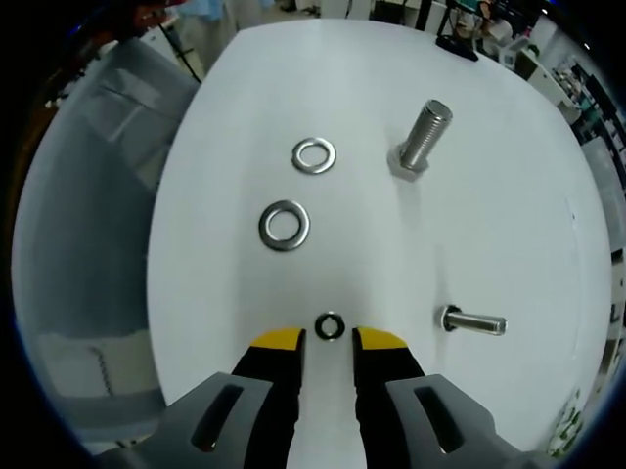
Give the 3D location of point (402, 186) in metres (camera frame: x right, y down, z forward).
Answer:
(0.061, -0.040, 0.144)

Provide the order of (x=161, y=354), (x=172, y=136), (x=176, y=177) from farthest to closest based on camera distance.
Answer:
1. (x=172, y=136)
2. (x=176, y=177)
3. (x=161, y=354)

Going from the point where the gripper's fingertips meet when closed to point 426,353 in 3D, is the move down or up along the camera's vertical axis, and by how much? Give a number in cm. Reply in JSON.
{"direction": "down", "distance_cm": 1.8}

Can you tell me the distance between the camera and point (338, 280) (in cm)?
12.9

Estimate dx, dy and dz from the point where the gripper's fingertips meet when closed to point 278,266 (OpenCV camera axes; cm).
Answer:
(-3.2, -4.4, 0.7)

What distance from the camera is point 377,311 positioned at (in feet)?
0.407

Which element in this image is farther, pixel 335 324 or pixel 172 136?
pixel 172 136

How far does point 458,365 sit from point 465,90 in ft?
1.090

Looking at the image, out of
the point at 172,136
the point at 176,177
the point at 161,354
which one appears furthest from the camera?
the point at 172,136

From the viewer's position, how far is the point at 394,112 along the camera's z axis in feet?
0.535

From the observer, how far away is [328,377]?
0.114 meters

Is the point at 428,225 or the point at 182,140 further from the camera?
the point at 182,140

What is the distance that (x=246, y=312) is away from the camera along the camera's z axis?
0.125 meters

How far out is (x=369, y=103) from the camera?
0.166m

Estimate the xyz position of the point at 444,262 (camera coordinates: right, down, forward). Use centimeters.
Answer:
(8.9, 1.7, 13.0)

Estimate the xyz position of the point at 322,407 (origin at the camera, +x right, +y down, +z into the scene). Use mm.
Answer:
(1, 117, 108)

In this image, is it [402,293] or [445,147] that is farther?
[445,147]

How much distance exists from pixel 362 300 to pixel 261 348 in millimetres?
71

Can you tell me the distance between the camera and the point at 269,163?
0.151 meters

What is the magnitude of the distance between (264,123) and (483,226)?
211mm

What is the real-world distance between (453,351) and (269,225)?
6.45 inches

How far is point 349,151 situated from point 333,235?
0.228 ft

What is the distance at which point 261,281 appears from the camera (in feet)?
0.427

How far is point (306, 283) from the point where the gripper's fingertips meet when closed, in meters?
0.036

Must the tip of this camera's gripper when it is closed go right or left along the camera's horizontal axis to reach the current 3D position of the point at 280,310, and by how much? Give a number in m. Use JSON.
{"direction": "left", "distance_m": 0.030}

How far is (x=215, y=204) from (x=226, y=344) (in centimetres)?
10.4

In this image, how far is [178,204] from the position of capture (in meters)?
0.146
